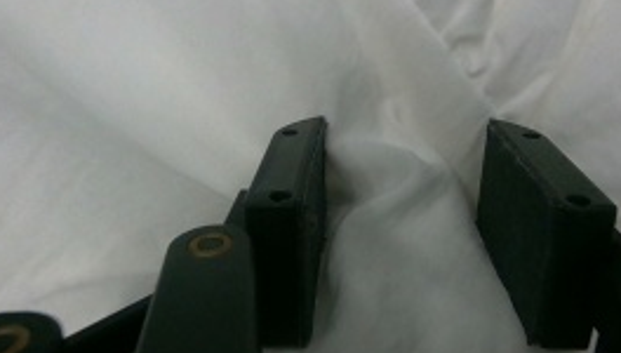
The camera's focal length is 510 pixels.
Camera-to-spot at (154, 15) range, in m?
about 0.142 meters

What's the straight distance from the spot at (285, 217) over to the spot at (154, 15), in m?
about 0.091 meters

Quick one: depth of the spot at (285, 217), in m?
about 0.078 meters

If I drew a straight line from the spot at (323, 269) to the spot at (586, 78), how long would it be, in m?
about 0.079 meters

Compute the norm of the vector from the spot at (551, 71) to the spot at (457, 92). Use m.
about 0.025 meters

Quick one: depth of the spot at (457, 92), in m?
about 0.123 meters

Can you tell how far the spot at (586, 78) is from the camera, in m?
about 0.119 meters

